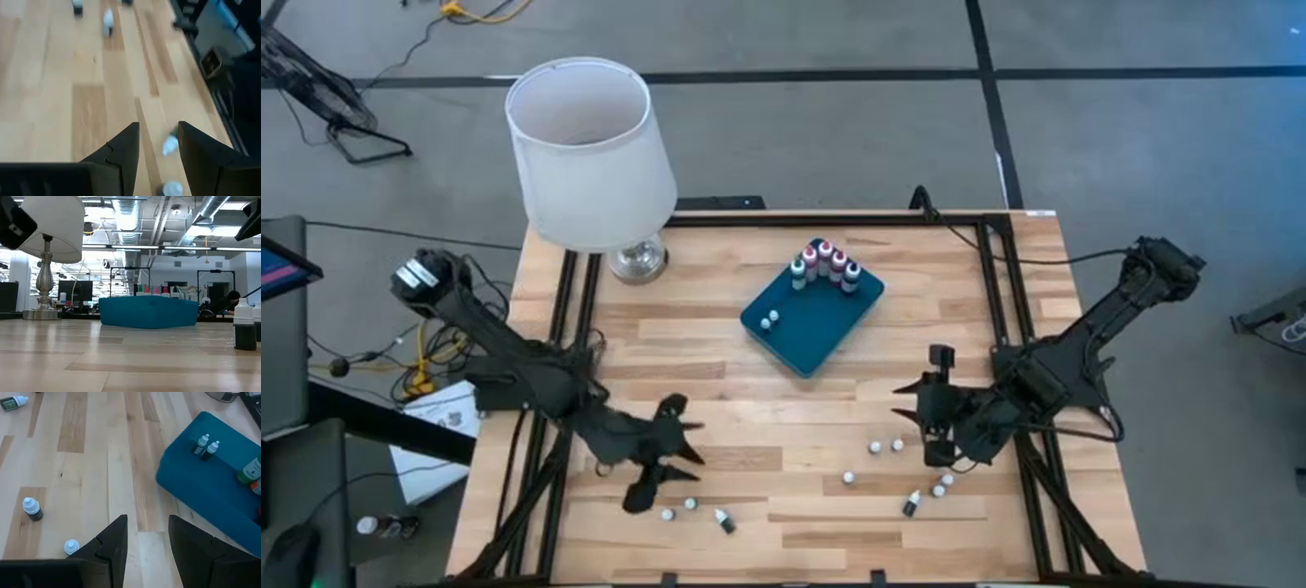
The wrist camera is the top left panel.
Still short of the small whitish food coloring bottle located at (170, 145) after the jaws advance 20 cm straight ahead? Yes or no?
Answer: No
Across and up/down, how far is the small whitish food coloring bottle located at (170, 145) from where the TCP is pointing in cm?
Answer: 2.3 cm right and 8.0 cm down
